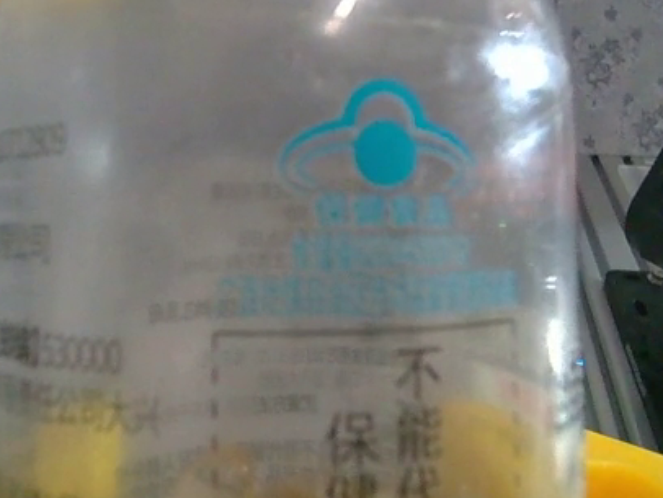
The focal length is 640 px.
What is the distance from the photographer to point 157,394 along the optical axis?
0.049 m

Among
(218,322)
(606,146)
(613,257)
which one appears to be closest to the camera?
(218,322)

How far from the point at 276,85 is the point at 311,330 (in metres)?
0.020

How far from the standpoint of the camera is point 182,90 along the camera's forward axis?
50 millimetres

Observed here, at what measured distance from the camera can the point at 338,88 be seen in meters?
0.052

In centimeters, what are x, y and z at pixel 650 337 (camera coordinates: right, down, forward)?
(19.6, 5.3, 42.0)

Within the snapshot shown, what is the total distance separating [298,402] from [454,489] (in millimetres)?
14

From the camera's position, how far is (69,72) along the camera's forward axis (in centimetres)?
5.0

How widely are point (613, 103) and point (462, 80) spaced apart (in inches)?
25.86

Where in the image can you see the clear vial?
[276, 209]

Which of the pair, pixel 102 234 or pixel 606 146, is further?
pixel 606 146

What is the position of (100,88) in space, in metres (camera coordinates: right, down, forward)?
(-0.019, -0.013, 0.050)

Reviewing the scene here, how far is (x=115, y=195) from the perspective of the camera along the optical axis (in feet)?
0.163

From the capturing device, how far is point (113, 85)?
0.163 feet

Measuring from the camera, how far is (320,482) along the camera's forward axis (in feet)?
0.164

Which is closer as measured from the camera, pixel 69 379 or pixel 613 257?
pixel 69 379

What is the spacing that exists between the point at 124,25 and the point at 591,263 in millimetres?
523

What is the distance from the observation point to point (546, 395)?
0.058 meters
